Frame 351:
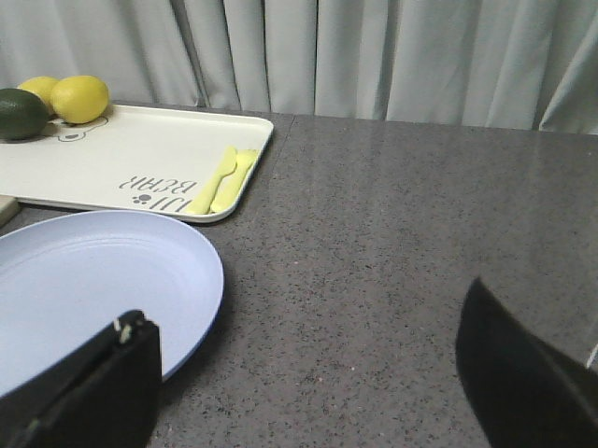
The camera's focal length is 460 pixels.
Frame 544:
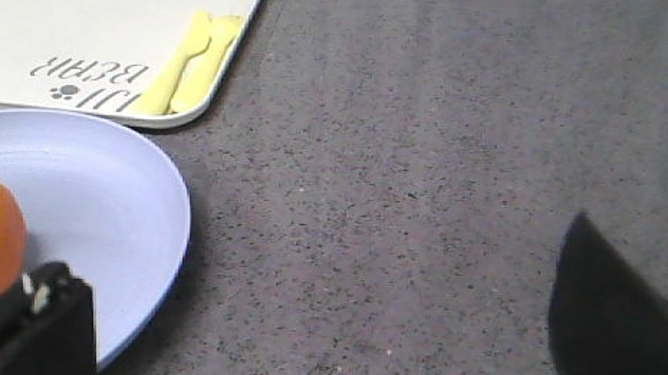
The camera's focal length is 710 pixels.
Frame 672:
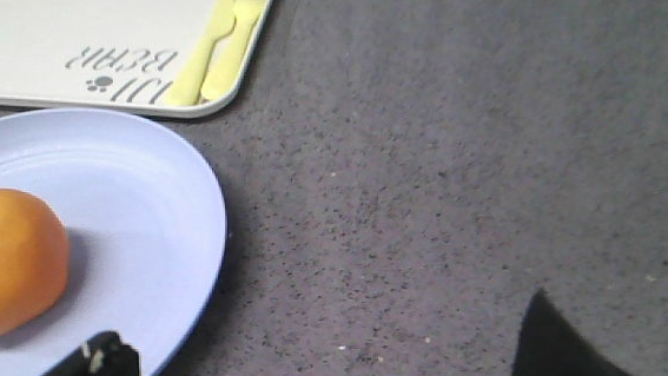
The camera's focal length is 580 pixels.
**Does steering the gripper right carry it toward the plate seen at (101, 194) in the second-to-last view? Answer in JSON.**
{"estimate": false}

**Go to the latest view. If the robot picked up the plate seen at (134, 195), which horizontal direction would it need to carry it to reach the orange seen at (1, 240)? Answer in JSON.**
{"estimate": "left"}

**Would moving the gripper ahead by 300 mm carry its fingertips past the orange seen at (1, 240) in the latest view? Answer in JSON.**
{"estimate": true}

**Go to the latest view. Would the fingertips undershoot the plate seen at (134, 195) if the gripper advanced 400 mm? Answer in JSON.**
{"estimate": false}

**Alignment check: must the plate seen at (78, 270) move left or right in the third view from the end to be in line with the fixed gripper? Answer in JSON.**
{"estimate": "right"}

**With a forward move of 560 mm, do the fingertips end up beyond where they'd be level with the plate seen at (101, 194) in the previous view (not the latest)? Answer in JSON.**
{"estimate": true}

